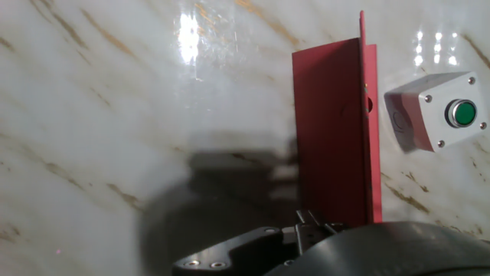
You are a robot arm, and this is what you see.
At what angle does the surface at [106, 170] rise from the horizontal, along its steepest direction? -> 0 deg
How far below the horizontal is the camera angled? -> 80 deg
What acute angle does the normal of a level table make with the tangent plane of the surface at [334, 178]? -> 13 deg
